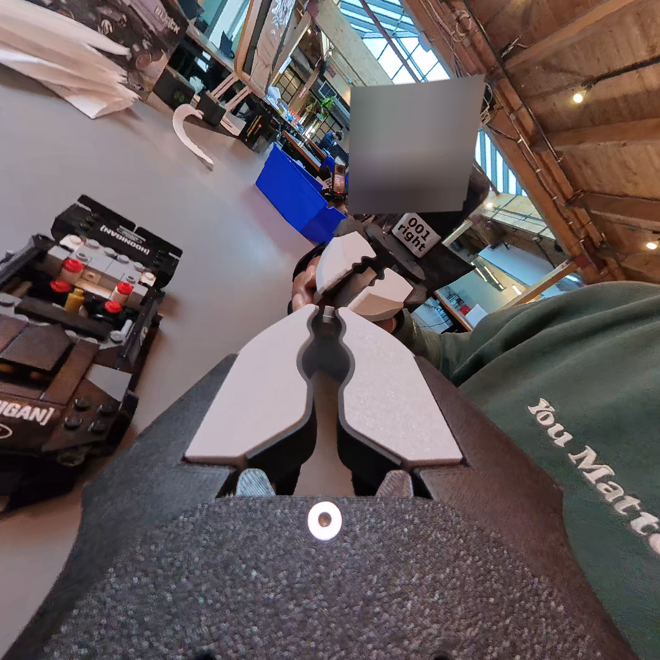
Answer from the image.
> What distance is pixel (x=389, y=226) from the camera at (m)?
0.288
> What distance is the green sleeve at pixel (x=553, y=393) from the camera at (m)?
0.228
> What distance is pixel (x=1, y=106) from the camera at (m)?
0.226
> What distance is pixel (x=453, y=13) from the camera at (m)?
3.674
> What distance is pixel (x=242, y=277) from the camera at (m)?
0.318
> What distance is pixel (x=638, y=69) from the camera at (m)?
2.587
